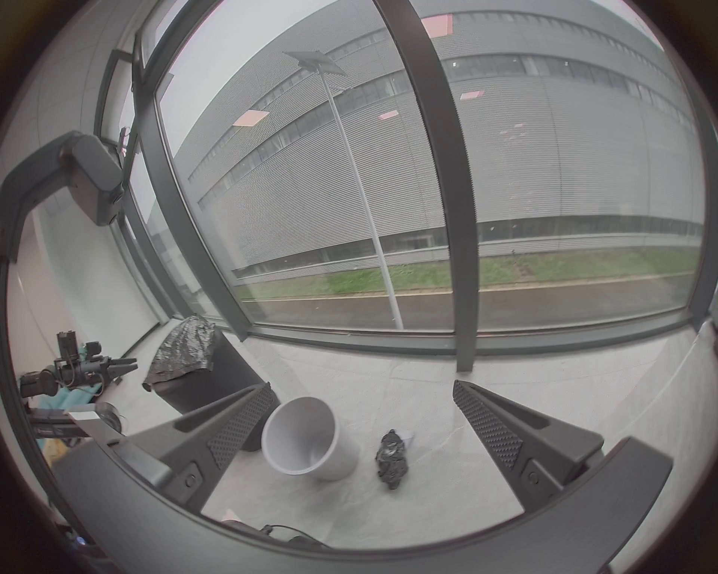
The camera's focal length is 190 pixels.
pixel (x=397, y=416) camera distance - 59.2 cm
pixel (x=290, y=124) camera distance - 52.7 cm
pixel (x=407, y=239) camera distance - 61.8 cm
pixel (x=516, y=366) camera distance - 56.0 cm
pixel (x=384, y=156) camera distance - 49.9 cm
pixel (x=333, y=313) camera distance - 97.0 cm
